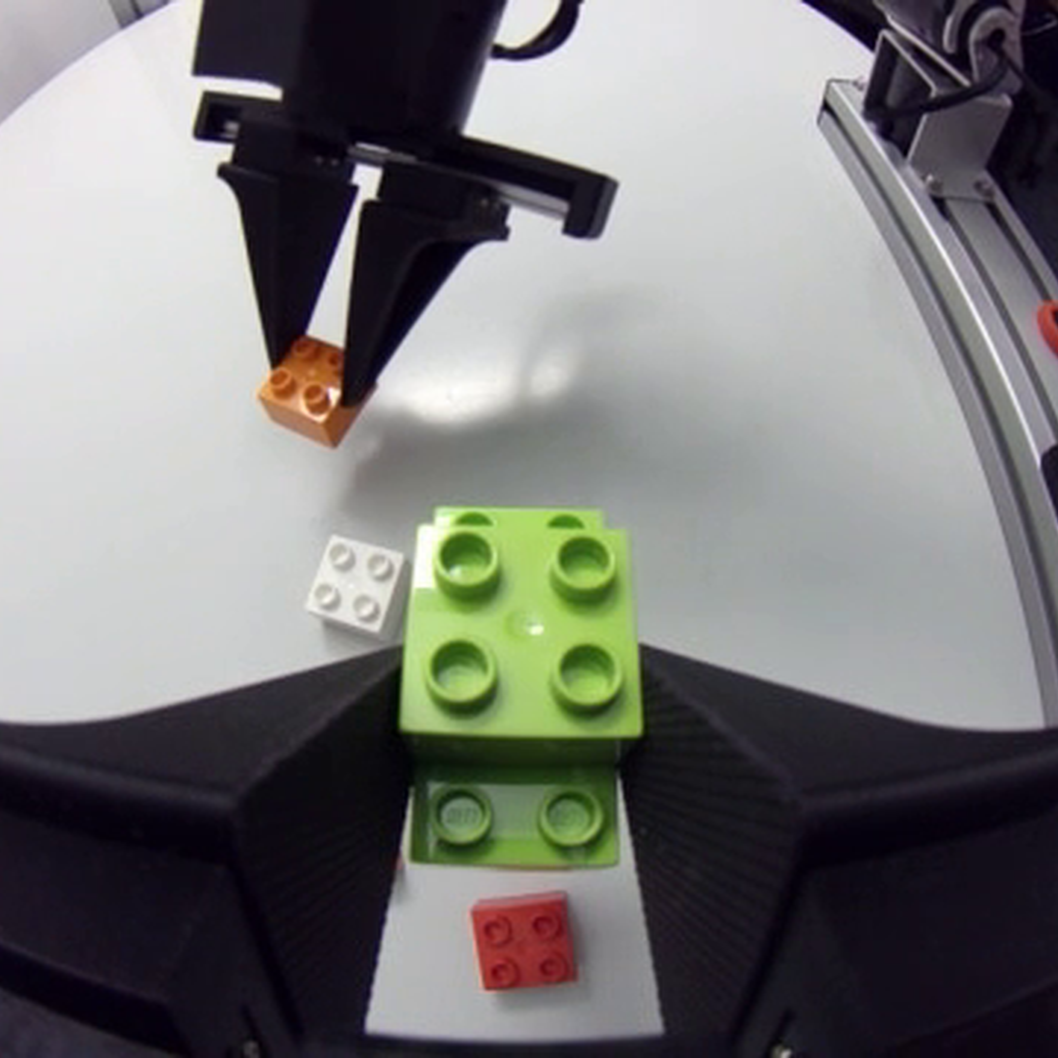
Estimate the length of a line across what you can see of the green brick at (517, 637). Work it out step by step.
Actual size ≈ 3.1 cm
Opposite edges: (407, 637), (633, 637)
Size in the image = 633 - 407 = 226 px
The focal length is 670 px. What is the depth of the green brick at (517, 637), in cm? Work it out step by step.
Depth = focal length × actual size / size in the image = 670 × 3.1 / 226 = 9.2 cm
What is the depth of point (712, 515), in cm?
26.0
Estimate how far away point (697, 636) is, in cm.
23.9
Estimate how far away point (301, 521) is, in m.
0.274
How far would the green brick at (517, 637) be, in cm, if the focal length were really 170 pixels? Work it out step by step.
Depth = focal length × actual size / size in the image = 170 × 3.1 / 226 = 2.3 cm
